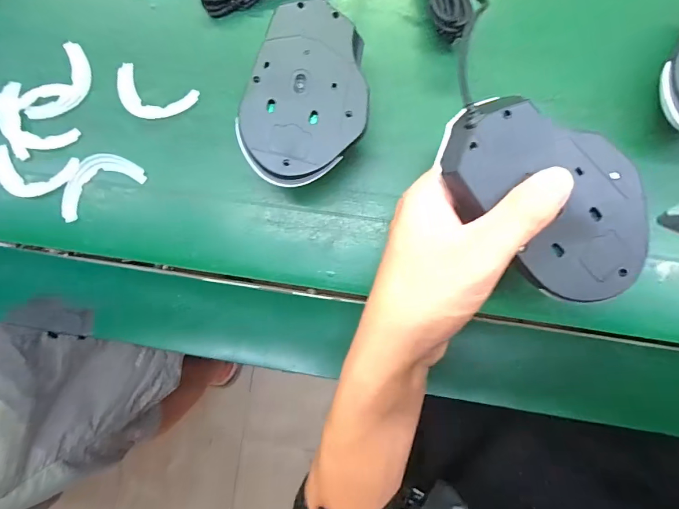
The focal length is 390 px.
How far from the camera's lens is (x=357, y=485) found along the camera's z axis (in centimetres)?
22.0

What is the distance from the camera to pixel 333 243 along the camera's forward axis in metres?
0.270

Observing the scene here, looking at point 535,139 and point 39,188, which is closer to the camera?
point 535,139

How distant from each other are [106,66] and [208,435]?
1142 millimetres

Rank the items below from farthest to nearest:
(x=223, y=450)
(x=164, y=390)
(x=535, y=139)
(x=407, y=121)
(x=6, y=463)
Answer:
(x=223, y=450), (x=164, y=390), (x=6, y=463), (x=407, y=121), (x=535, y=139)

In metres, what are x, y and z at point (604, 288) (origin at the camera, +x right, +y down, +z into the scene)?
(0.134, 0.017, 0.196)

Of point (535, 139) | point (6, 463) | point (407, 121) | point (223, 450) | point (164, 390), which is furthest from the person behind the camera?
point (223, 450)

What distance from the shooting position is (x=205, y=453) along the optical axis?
1.202 meters

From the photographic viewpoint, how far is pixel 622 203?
19.2cm

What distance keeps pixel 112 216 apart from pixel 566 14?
364 millimetres

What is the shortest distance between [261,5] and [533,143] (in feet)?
0.759

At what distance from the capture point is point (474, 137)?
0.184 metres

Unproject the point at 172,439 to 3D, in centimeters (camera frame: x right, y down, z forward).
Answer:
(-48.4, 53.5, 117.6)

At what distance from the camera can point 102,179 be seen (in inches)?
11.56

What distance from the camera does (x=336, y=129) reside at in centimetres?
23.7

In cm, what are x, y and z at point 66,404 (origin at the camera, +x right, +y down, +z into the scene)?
(-30.1, 16.5, 44.9)

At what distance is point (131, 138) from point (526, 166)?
0.887ft

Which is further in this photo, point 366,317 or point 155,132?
point 155,132

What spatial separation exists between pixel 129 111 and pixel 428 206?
0.238 meters

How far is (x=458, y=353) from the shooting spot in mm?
255

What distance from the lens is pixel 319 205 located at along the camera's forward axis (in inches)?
10.78

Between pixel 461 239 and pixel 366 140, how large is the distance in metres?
0.119

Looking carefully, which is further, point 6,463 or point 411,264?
point 6,463
